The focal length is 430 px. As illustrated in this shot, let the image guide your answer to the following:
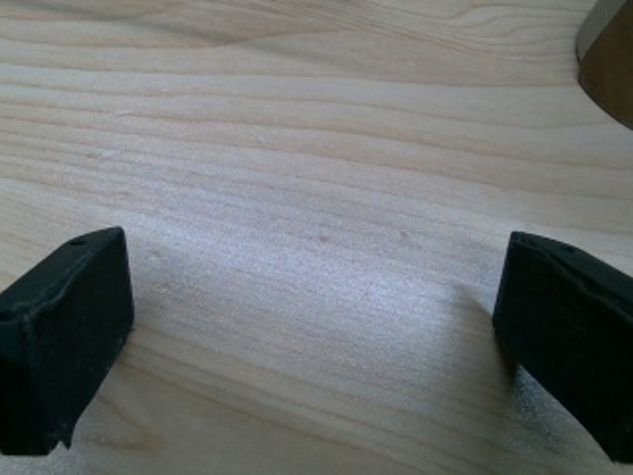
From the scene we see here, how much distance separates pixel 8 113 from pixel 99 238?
7.5cm

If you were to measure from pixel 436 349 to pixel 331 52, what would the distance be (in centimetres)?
9.7

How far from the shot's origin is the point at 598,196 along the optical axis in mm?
123

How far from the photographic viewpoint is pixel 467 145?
127 millimetres

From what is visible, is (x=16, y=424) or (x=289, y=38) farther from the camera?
(x=289, y=38)

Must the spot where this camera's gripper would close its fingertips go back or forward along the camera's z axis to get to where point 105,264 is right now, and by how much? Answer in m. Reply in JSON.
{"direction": "back", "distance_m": 0.037}

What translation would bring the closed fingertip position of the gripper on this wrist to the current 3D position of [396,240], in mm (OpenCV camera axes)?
(22, -6, -1)

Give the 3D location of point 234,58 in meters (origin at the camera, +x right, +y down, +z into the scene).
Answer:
(-0.027, -0.058, 0.136)

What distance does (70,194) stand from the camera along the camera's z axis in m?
0.11

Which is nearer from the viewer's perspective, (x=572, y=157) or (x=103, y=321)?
(x=103, y=321)

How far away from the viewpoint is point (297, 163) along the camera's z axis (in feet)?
0.39

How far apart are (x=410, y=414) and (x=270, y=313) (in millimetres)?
37

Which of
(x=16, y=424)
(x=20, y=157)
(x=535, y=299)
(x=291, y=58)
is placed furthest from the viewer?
(x=291, y=58)

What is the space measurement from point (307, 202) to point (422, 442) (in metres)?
0.06

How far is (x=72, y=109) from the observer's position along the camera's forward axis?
122mm

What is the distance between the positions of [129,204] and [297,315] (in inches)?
2.10

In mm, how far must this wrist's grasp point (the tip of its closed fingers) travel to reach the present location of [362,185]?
26

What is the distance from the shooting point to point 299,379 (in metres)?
0.10

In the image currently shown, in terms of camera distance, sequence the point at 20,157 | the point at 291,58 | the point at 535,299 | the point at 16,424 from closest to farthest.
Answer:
the point at 16,424 → the point at 535,299 → the point at 20,157 → the point at 291,58

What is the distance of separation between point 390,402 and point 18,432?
0.07 m

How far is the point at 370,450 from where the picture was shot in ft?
0.29

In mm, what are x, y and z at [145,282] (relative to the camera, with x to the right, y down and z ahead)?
(-42, 11, 101)

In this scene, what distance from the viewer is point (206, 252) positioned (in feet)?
0.35

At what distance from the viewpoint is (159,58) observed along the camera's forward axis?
0.439 feet

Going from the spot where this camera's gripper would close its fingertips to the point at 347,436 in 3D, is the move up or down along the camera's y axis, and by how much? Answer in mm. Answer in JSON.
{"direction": "down", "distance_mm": 35}

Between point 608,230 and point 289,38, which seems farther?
point 289,38

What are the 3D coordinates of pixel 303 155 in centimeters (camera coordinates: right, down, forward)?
(-0.4, -2.3, 12.1)
